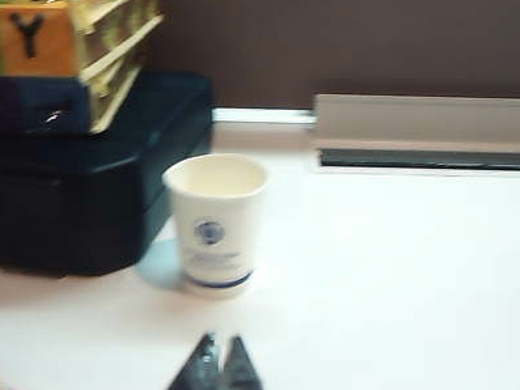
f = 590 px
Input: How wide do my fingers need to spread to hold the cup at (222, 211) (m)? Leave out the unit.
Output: 0.057
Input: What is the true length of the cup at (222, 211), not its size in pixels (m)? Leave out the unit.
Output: 0.102
